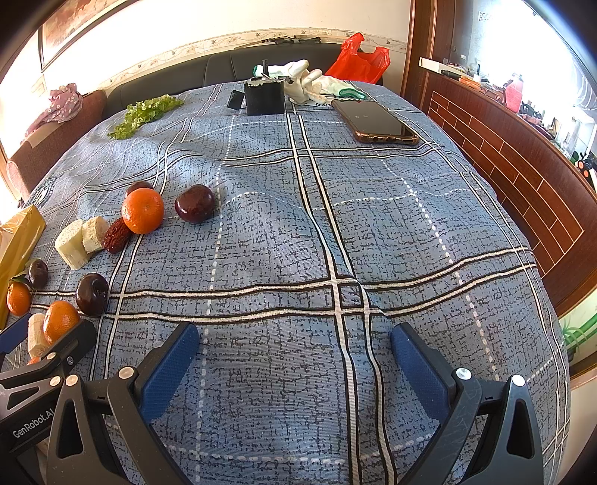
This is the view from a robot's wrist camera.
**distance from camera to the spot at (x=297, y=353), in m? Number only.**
0.098

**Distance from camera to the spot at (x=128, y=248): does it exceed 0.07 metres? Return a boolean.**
True

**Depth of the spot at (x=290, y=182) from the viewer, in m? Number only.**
0.179

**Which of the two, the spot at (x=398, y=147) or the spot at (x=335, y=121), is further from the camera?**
spot at (x=335, y=121)

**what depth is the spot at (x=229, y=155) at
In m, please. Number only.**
0.212

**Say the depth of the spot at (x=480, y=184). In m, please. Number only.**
0.153

